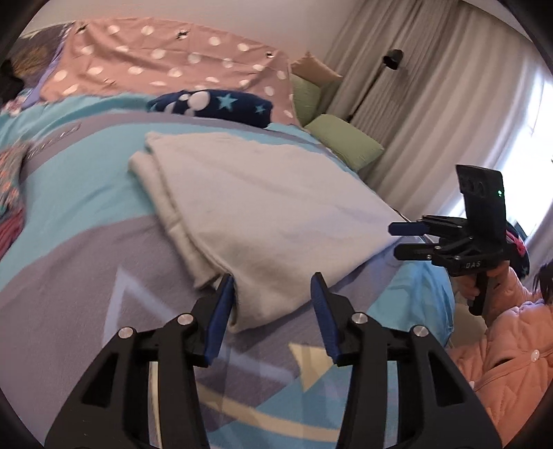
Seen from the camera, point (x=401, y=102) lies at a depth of 107.3 centimeters.
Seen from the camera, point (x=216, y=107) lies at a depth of 47.9 centimeters.
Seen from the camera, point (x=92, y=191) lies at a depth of 14.8 centimeters.
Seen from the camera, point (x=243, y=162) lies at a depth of 27.7 centimeters.
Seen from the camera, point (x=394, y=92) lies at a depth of 109.0 centimeters.
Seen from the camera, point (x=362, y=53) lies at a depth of 115.7 centimeters.
